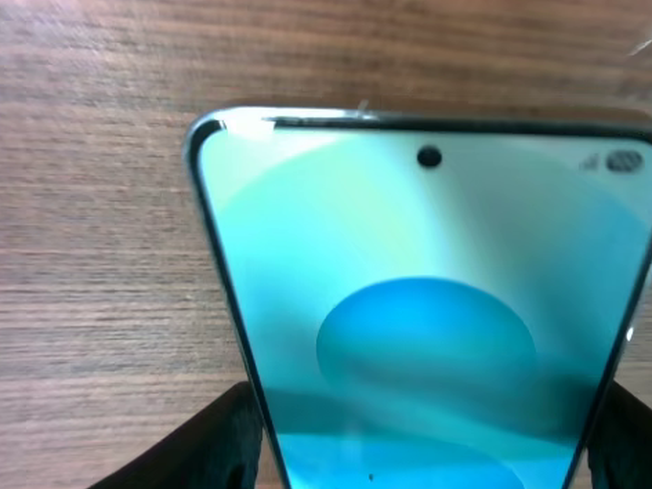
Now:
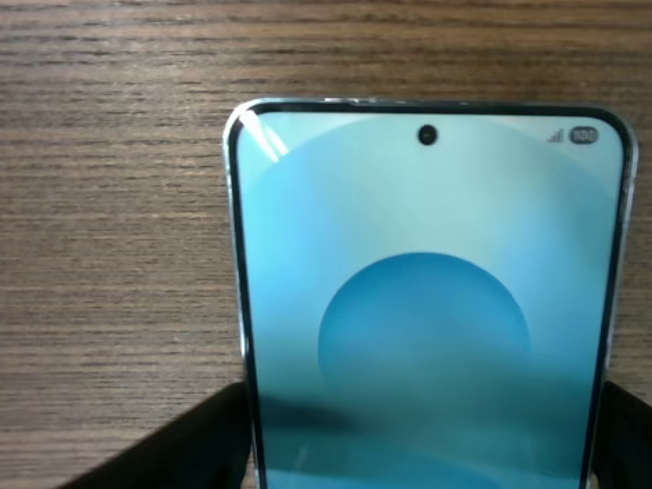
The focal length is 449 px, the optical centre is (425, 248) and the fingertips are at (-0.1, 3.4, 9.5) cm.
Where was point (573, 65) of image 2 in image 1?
[534, 87]
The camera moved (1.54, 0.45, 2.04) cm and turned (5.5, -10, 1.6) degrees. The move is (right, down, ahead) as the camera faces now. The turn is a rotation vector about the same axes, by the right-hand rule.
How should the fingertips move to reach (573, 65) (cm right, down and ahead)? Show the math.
In image 1: (534, 87)
Lens distortion: small
Without the rotation = (534, 87) rotated by (-5.5, 10, -1.6) degrees = (613, 122)
Shift in y = 122 - 65 = 57 px
Pixels from centre = 122 - 248 = -126 px
Depth = (focal length · move down - pixels from centre · move ahead) / shift = (449 · 0.45 - (-126) · 2.04) / 57 = (202.05 - (-257.04)) / 57 = 459.09 / 57 = 8.1 cm
Right of the camera = (x - centre x) · depth / focal length = (573 - 425) · 8.1 / 449 = 2.7 cm
Down from the camera = (y - centre y) · depth / focal length = (65 - 248) · 8.1 / 449 = -3.3 cm
Offset = (right, down, depth) - fingertips = (2.7, -3.3, 8.1) - (-0.1, 3.4, 9.5) = (2.8, -6.7, -1.4) cm
Would the fingertips close on that exact spot? no
